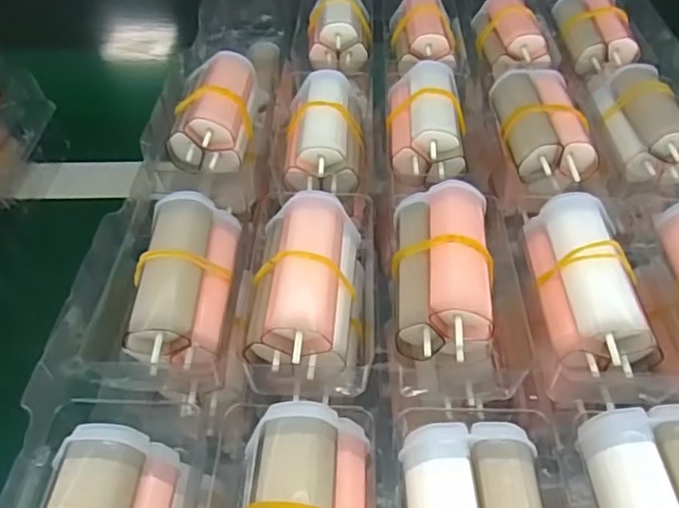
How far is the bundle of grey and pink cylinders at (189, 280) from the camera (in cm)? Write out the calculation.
Endpoints: (197, 192), (166, 363)
True size ≈ 6.5 cm
Apparent size = √((197 - 166)² + (363 - 192)²) = 174 px
Focal length ≈ 580 px
Distance from the camera = focal length × true size / apparent size = 580 × 6.5 / 174 = 21.7 cm
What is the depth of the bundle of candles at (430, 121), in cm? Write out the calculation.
Endpoints: (419, 61), (432, 182)
True size ≈ 5.9 cm
Apparent size = √((432 - 419)² + (182 - 61)²) = 122 px
Distance from the camera = focal length × true size / apparent size = 580 × 5.9 / 122 = 28.0 cm
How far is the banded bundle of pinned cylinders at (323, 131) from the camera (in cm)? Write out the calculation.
Endpoints: (334, 69), (325, 189)
True size ≈ 5.8 cm
Apparent size = √((334 - 325)² + (189 - 69)²) = 120 px
Distance from the camera = focal length × true size / apparent size = 580 × 5.8 / 120 = 28.0 cm
